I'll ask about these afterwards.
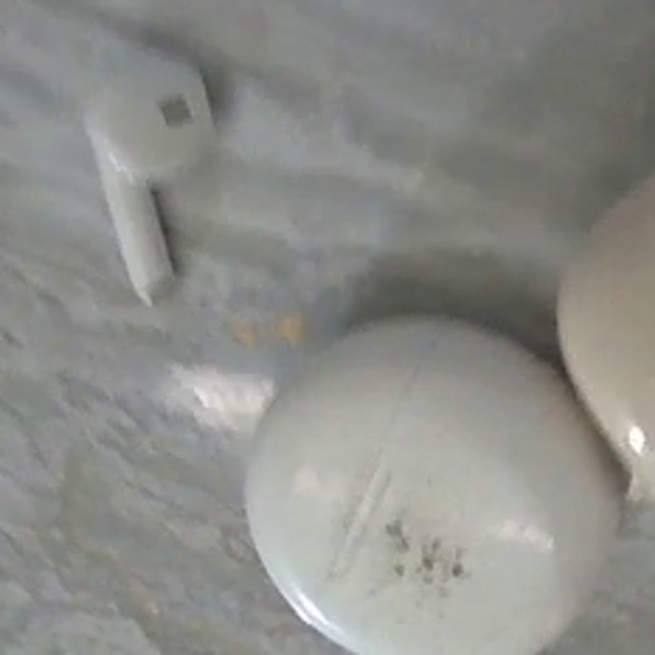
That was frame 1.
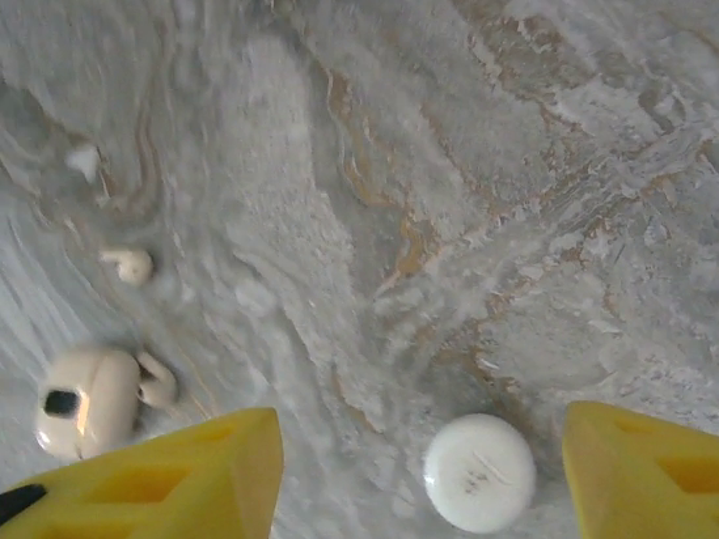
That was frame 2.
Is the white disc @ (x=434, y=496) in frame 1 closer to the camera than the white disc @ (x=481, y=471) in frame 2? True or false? True.
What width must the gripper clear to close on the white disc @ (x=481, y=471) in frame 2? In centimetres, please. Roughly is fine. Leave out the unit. 5
